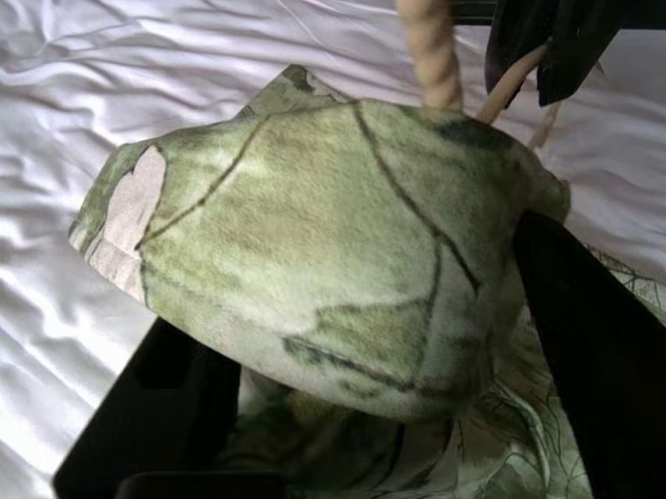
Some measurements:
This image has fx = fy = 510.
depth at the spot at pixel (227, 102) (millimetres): 409
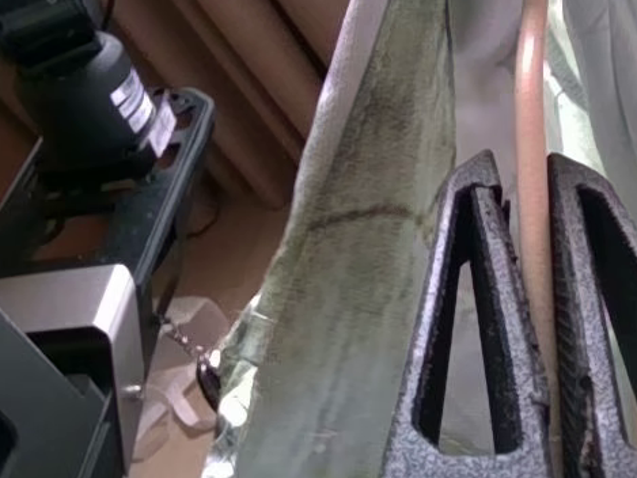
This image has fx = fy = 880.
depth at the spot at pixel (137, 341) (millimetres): 610
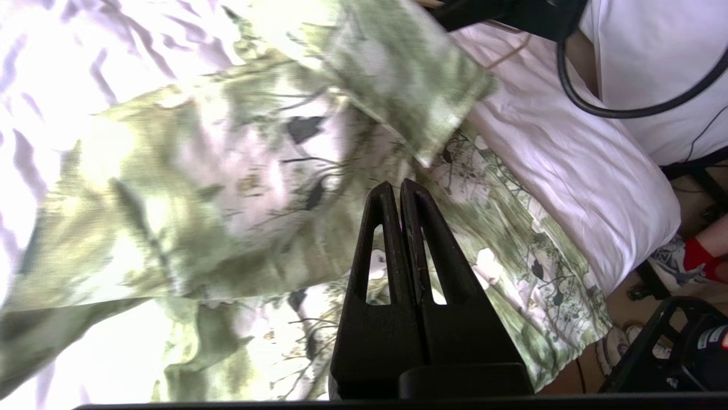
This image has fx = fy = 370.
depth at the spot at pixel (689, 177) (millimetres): 1404
